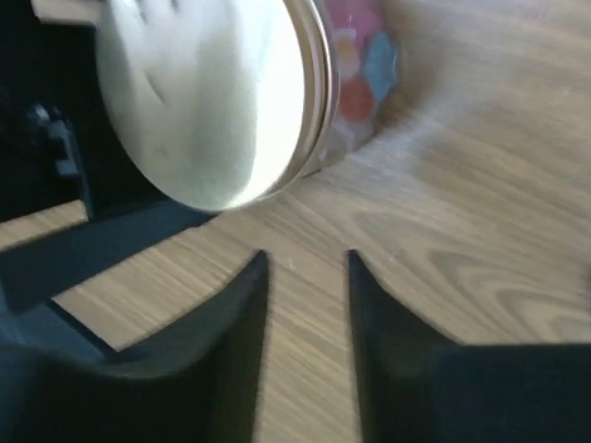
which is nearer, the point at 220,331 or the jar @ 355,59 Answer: the point at 220,331
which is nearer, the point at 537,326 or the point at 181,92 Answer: the point at 181,92
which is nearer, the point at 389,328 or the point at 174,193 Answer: the point at 389,328
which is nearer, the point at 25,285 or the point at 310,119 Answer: the point at 310,119
